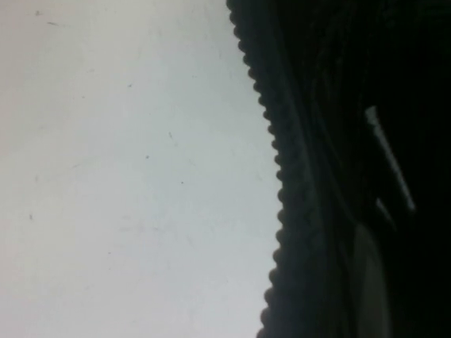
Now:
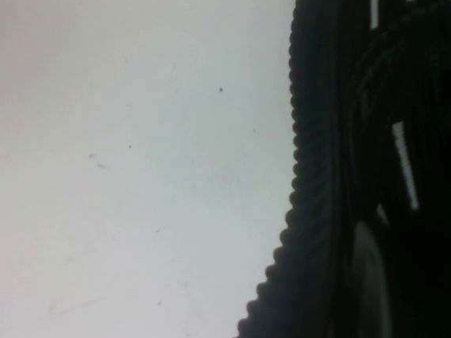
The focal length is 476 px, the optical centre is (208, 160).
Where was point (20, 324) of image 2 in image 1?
[20, 190]
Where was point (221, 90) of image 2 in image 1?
out of view
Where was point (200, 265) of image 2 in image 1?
[192, 110]
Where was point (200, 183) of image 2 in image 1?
[178, 24]
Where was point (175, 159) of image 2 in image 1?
out of view
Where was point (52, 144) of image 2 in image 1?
[5, 0]
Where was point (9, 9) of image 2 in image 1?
out of view
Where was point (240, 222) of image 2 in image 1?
[227, 60]
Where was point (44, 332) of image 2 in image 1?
[46, 194]
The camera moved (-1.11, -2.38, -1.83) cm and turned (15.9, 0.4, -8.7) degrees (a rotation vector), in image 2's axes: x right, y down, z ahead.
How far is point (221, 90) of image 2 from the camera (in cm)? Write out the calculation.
In image 1: out of view, so can't triangulate
Depth by eye ≈ 44.5 cm
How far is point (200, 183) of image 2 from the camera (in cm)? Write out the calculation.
In image 1: (178, 24)
Lens distortion: small
Without the rotation = (178, 24) rotated by (-15.9, -0.4, 8.7) degrees = (186, 156)
Shift in y = 156 − 183 = -27 px
Pixels from centre = 156 − 160 = -4 px
Depth = (focal length × move down − pixels from centre × move ahead) / shift = (476 × (-2.38) − (-4) × (-1.83)) / (-27) = (-1132.88 − 7.32) / (-27) = -1140.2 / (-27) = 42.2 cm
